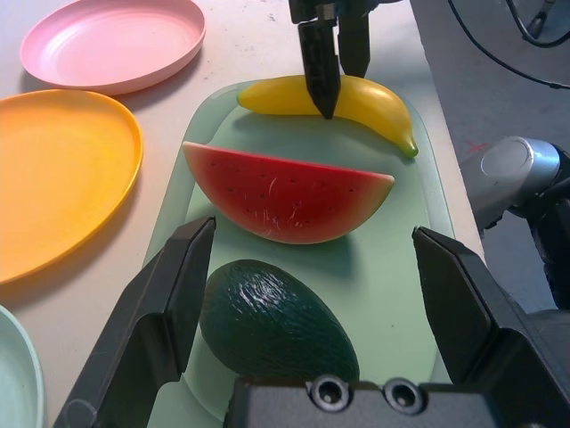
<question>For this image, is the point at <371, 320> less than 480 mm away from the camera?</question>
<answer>yes</answer>
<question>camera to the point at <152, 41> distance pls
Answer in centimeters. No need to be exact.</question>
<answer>Its depth is about 41 cm.</answer>
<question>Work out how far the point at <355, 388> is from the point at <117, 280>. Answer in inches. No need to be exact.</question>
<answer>approx 8 in</answer>
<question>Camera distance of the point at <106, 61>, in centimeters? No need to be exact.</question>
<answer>Around 39 cm.</answer>
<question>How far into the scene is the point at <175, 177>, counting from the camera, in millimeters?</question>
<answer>Looks like 281 mm.</answer>
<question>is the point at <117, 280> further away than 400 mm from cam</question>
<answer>no</answer>
